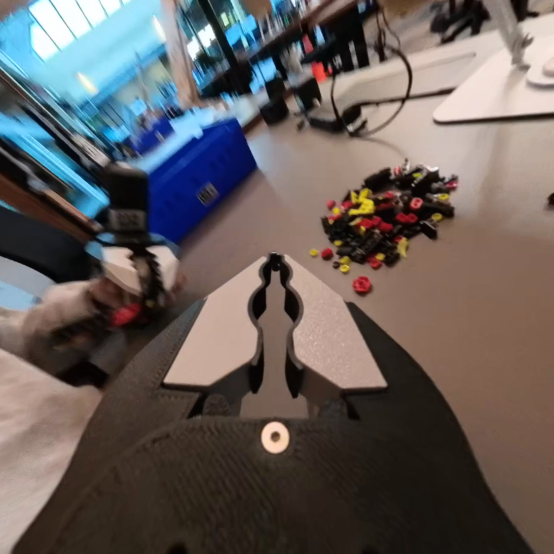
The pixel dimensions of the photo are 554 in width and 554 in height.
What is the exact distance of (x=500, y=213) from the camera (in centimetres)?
19.1

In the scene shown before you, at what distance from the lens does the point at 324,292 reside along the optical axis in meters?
0.099

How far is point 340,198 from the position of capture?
0.307m

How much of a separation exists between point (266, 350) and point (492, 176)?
0.872ft

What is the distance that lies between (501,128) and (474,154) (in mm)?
41

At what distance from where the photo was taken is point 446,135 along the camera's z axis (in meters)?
0.280

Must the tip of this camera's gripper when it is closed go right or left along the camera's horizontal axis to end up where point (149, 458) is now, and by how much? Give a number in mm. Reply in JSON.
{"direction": "left", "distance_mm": 26}

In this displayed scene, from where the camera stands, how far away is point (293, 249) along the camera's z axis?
291 mm

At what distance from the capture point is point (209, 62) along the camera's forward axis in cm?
405.1

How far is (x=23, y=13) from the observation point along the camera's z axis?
12.497ft

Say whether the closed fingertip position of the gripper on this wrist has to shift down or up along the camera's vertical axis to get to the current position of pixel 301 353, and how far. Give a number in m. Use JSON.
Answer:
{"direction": "down", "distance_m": 0.039}

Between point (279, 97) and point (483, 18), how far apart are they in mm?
2176

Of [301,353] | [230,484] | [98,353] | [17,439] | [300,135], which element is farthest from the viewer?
[300,135]

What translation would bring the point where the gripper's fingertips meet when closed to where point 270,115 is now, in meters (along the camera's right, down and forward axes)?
(-0.018, -0.437, 0.499)

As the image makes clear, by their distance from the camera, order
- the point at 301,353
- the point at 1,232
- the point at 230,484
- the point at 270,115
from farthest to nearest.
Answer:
1. the point at 1,232
2. the point at 270,115
3. the point at 301,353
4. the point at 230,484

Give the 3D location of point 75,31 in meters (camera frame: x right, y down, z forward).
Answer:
(-3.659, -4.462, 4.226)

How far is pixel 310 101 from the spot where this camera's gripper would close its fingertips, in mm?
600

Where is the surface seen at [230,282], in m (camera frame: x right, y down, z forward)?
(-0.021, 0.003, 0.105)

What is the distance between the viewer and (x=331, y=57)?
2364 mm

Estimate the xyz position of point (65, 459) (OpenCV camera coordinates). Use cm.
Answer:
(-18.4, 15.9, 20.3)

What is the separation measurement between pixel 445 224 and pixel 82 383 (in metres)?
0.551

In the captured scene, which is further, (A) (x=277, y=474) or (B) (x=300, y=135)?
(B) (x=300, y=135)

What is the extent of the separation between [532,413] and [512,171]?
20.3 centimetres

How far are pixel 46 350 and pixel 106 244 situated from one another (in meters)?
0.228

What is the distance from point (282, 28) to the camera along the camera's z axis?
189.8 cm

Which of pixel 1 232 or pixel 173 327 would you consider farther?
pixel 1 232

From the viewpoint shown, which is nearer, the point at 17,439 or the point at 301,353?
the point at 301,353
